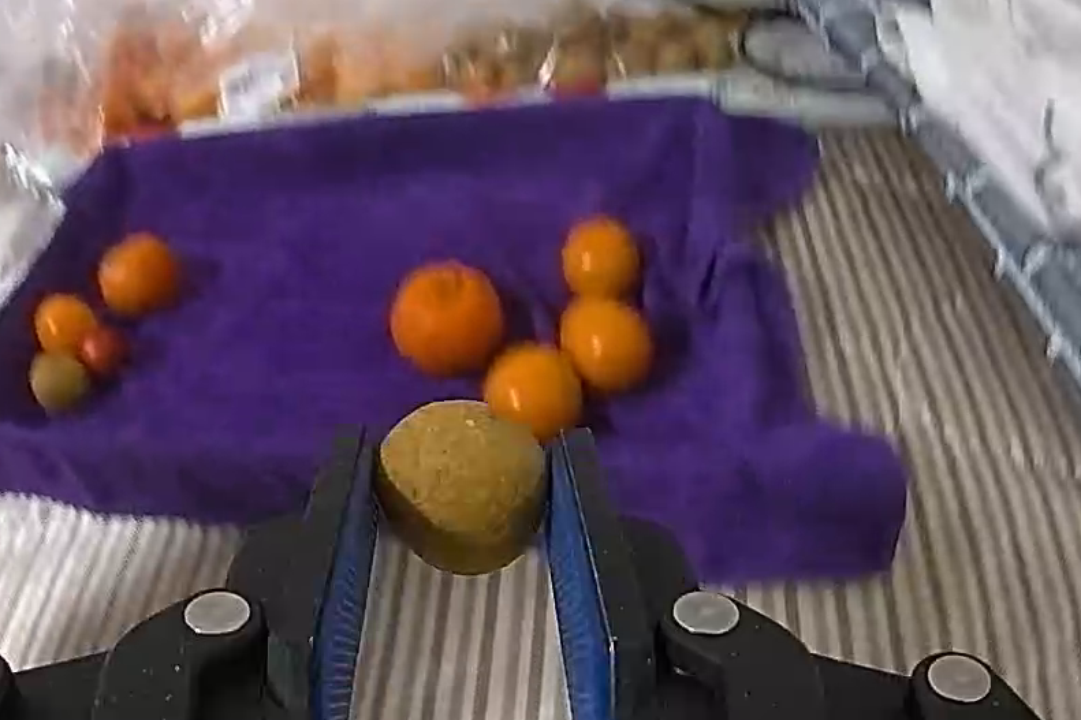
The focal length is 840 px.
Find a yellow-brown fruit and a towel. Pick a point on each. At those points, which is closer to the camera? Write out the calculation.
Yellow-brown fruit: at (462, 502), depth ≈ 10.8 cm
Towel: at (309, 252), depth ≈ 40.2 cm
Compare the depths: 10.8 < 40.2
Closer to the camera: yellow-brown fruit
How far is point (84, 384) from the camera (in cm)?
34.3
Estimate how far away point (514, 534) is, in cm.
11.0
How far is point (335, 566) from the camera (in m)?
0.086
